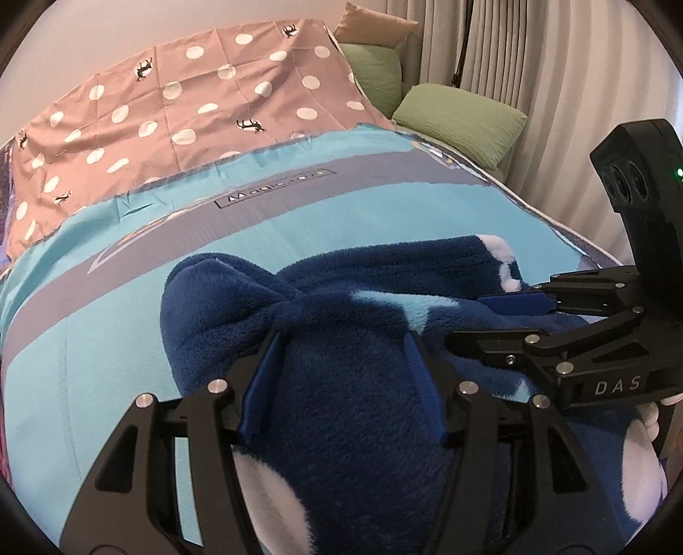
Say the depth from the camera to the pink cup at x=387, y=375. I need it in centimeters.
not in the image
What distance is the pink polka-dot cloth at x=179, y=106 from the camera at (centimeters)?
61.0
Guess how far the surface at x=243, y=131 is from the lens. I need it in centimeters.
62.7
